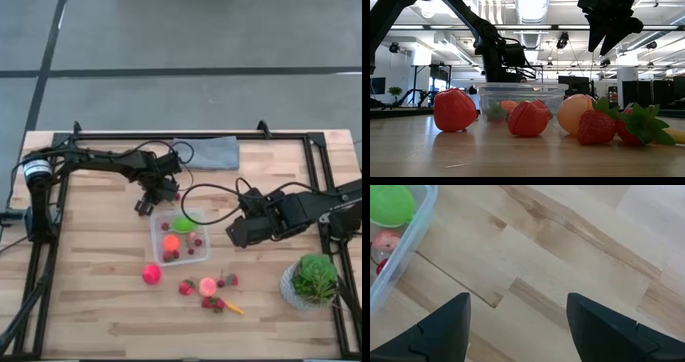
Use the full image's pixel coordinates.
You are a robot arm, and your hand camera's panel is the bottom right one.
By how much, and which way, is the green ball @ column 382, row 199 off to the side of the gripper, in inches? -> 5.0 inches left, more or less.
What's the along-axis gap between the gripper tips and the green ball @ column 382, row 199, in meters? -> 0.145 meters ahead.
